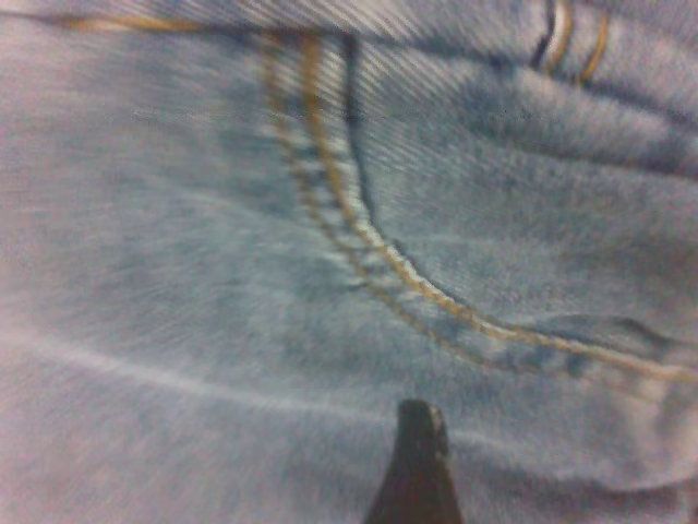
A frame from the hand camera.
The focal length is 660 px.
[INFO] distance camera to the surface at <405, 430>: 11.1 cm.
[INFO] distance camera to the surface at <441, 485>: 9.5 cm.
[INFO] distance camera to the surface at <416, 414>: 11.9 cm.
[INFO] distance camera to the surface at <28, 496>: 24.2 cm.
